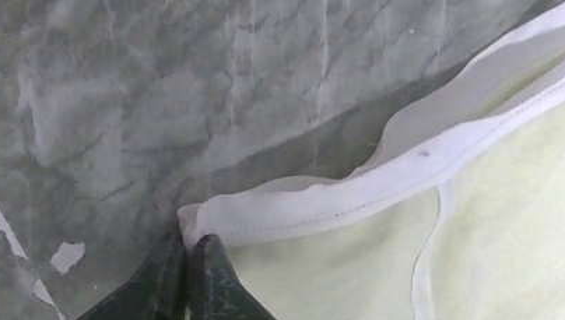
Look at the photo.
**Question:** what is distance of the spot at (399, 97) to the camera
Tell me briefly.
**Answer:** Its depth is about 0.166 m.

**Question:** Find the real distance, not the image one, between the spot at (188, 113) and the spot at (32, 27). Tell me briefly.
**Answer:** Looks like 0.040 m.

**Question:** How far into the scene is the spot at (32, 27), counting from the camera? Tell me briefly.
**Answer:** The camera is 0.123 m from the spot at (32, 27).

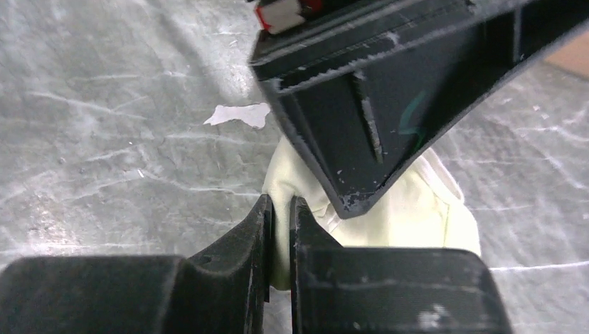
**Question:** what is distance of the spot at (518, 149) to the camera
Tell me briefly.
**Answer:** Its depth is about 0.234 m.

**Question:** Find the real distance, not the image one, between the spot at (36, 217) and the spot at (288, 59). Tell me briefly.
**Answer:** Looks like 0.136 m.

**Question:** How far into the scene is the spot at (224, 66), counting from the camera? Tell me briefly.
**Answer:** The camera is 0.181 m from the spot at (224, 66).

